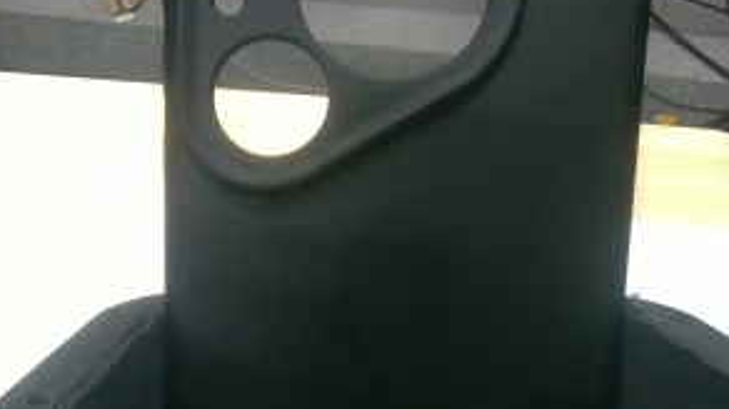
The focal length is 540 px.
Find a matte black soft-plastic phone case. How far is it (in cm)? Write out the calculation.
Position in the image: (395, 260)
Opposite edges: (168, 284), (622, 284)
Size in pixels = 622 − 168 = 454 px
Actual size ≈ 7.0 cm
Distance from the camera = focal length × actual size ÷ size in pixels = 540 × 7.0 ÷ 454 = 8.3 cm
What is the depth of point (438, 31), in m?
1.52
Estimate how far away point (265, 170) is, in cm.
8.0
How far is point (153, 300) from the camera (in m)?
0.09
